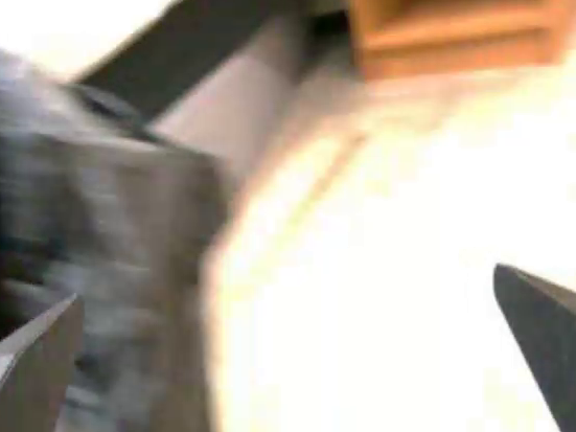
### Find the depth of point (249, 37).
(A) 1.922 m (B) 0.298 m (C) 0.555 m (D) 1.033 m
(D) 1.033 m

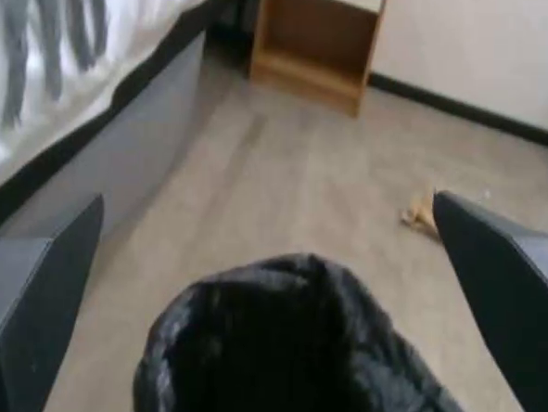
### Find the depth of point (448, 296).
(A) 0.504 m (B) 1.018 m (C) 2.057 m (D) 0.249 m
(B) 1.018 m

